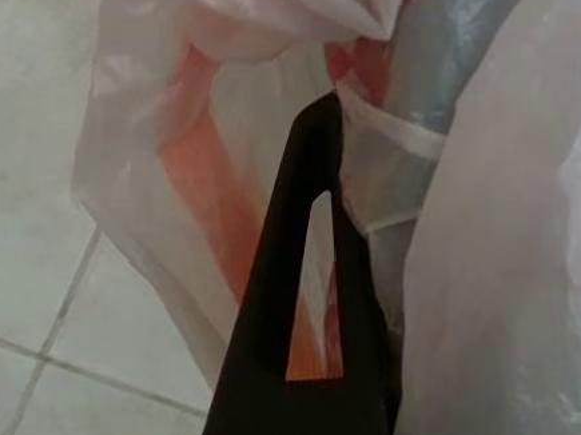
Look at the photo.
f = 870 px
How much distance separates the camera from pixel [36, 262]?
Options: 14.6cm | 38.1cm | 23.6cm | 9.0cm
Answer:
38.1cm
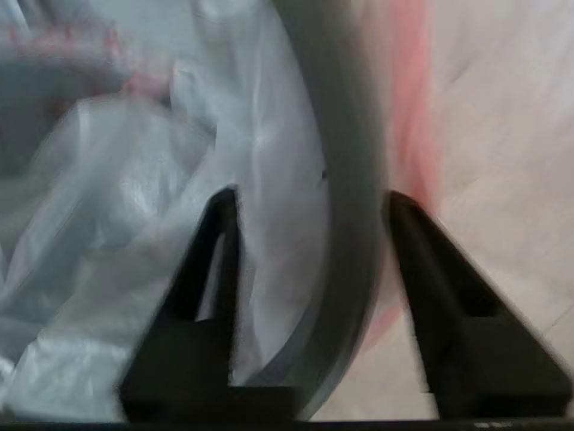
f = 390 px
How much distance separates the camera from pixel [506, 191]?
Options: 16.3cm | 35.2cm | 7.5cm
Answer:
35.2cm
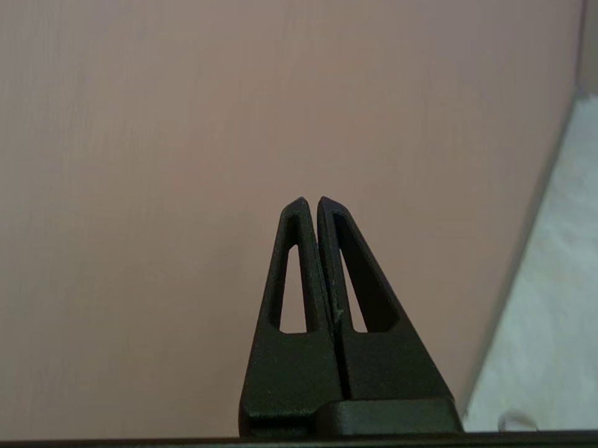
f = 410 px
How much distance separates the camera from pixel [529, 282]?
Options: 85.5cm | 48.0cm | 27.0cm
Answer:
85.5cm
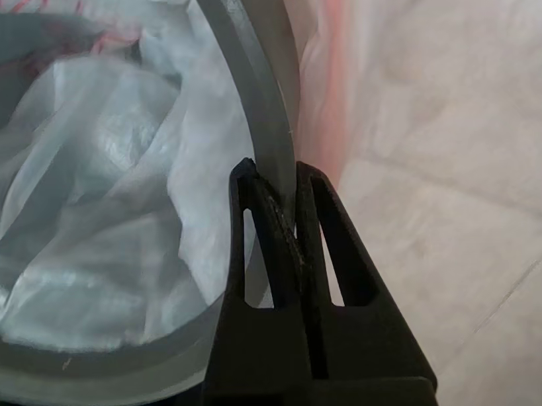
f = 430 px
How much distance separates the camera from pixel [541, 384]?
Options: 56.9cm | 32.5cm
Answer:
56.9cm
